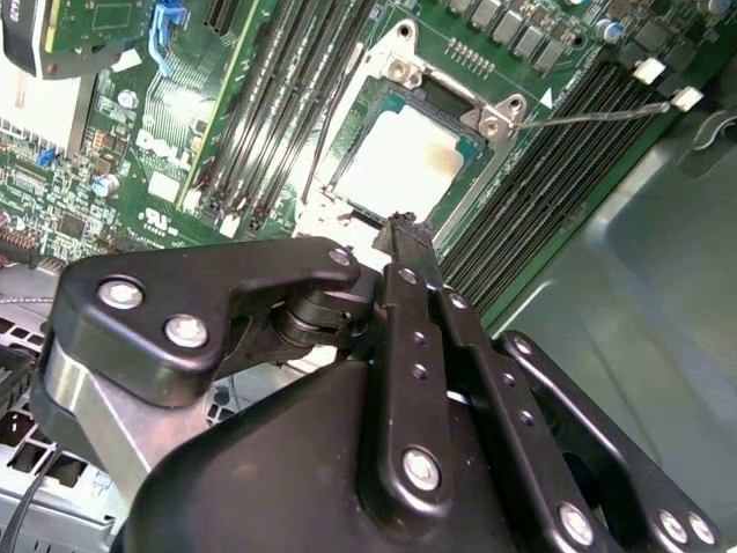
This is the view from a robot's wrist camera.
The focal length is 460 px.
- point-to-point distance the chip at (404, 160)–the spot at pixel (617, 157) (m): 0.095
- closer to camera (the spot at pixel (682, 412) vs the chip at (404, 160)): spot at pixel (682, 412)
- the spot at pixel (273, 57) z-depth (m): 0.187
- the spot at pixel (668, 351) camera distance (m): 0.154
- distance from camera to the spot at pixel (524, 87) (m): 0.192
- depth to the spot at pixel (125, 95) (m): 0.198
